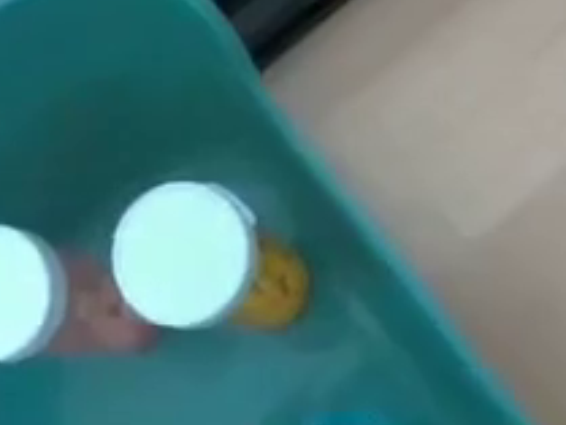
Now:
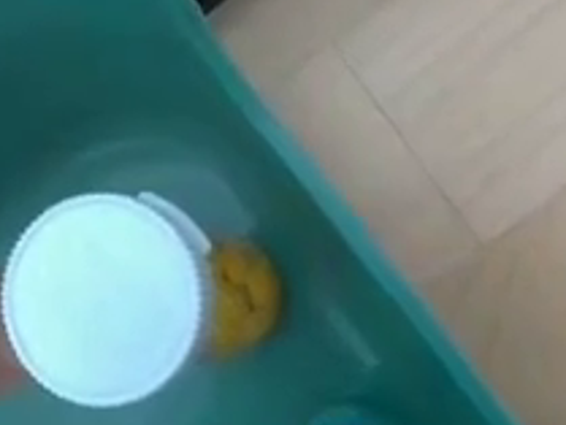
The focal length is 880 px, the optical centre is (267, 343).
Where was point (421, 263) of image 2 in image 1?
[421, 257]
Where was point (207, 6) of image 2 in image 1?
[266, 62]
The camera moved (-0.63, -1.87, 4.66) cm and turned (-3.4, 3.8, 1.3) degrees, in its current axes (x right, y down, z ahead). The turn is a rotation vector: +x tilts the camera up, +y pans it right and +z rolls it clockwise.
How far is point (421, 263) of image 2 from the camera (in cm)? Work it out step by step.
Same point in image 1: (421, 257)
Lens distortion: small
With the camera's turn undone = (421, 257) rotated by (3.4, -3.8, -1.3) degrees = (360, 202)
Disparity in x = 360 - 421 = -61 px
Pixels from centre = 360 - 267 = 93 px
Depth = (focal length * move right - pixels from centre * move ahead) / disparity = (880 * (-0.63) - 93 * 4.66) / (-61) = (-554.4 - 433.38) / (-61) = -987.78 / (-61) = 16.2 cm
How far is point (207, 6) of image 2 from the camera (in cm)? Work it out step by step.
Same point in image 1: (266, 62)
Lens distortion: small
With the camera's turn undone = (266, 62) rotated by (3.4, -3.8, -1.3) degrees = (200, 3)
Disparity in x = 200 - 207 = -7 px, too small to triangulate
Estimated depth ~ 16.2 cm
